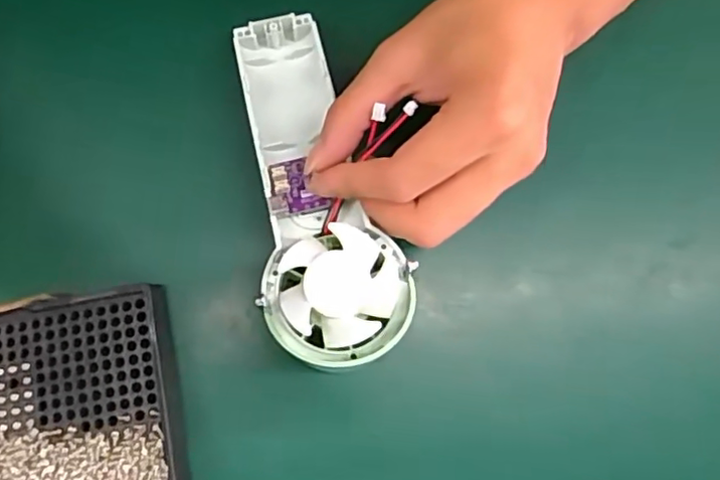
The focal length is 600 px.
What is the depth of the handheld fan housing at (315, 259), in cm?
27.9
